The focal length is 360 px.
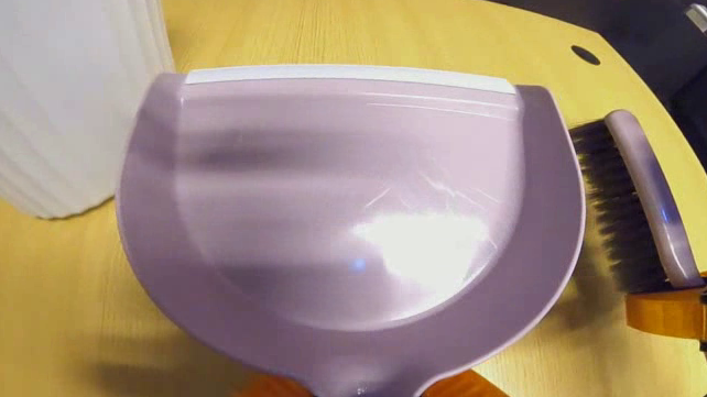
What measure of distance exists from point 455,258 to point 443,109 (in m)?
0.08

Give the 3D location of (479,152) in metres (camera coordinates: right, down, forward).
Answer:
(0.059, -0.025, 0.158)

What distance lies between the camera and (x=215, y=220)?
14.3cm

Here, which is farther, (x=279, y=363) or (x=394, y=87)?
(x=394, y=87)

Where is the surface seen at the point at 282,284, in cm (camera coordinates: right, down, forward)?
(-2.9, 4.0, 13.8)

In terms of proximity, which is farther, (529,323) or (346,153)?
(346,153)

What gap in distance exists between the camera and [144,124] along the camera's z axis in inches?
5.35

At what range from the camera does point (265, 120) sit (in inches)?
6.02

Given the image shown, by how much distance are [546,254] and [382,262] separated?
0.07 metres

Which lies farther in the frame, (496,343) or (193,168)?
(193,168)

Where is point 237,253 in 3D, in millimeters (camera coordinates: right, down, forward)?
(-49, 26, 140)

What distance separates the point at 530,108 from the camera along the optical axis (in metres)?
0.16

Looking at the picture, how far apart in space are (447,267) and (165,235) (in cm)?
12.0

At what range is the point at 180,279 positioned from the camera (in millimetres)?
120

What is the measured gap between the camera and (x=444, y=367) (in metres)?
0.10

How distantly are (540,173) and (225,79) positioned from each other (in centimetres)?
15.8

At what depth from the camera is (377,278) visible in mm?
140

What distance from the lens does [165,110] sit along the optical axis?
0.15 metres

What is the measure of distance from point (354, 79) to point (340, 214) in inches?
2.79

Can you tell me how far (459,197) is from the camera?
153mm
